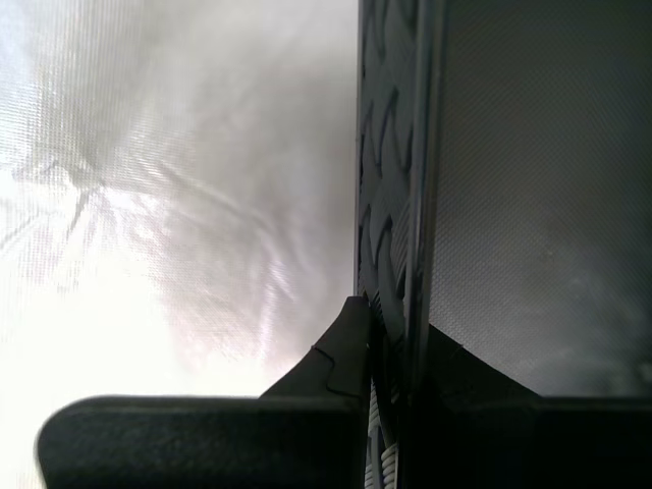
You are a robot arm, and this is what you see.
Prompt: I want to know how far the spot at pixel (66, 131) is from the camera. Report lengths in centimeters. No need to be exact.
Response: 13

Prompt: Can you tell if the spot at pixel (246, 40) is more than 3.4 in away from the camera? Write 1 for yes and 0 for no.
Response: 1

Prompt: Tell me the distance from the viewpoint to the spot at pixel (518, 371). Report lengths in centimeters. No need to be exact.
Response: 16

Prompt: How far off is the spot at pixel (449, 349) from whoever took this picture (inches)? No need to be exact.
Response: 3

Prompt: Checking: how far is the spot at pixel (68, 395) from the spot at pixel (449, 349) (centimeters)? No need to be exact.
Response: 14

